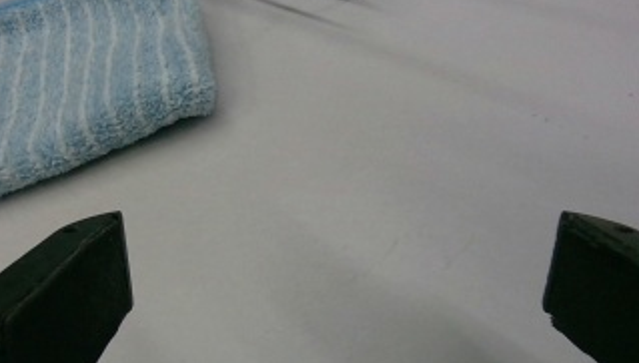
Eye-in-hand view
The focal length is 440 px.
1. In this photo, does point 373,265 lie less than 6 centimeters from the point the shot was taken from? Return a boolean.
False
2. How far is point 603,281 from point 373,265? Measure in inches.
Around 3.1 inches
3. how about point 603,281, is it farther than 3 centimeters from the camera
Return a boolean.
True
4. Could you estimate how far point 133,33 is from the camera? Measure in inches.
Around 9.1 inches
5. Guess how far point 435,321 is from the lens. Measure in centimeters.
Around 13.3 centimeters
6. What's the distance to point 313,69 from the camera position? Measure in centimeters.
Around 22.1 centimeters
